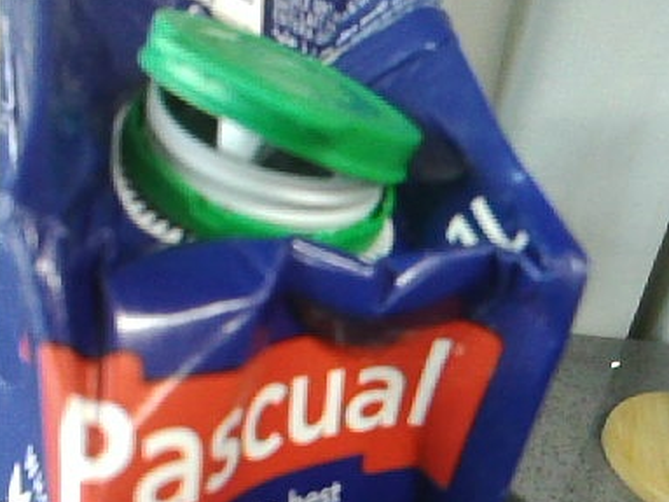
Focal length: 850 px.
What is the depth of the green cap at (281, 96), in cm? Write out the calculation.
Actual size ≈ 2.8 cm
Opposite edges: (148, 36), (411, 155)
Size in the image = sqrt((411 - 148)^2 + (155 - 36)^2) = 289 px
Depth = focal length * actual size / size in the image = 850 * 2.8 / 289 = 8.2 cm
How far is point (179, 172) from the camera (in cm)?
8.1
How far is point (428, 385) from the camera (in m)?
0.083
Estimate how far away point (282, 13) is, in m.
0.107
